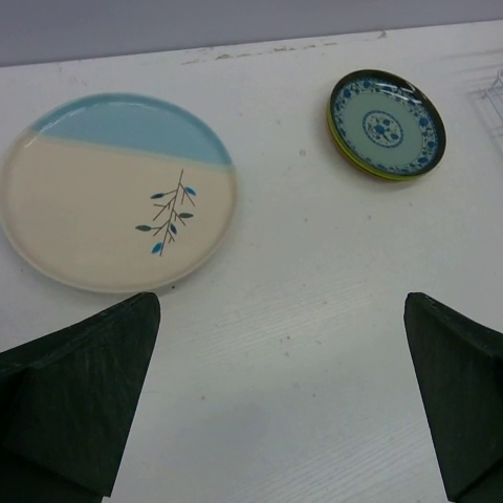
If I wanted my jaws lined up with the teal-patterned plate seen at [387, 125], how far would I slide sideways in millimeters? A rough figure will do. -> right 115 mm
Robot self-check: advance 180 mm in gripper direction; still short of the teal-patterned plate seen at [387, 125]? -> yes
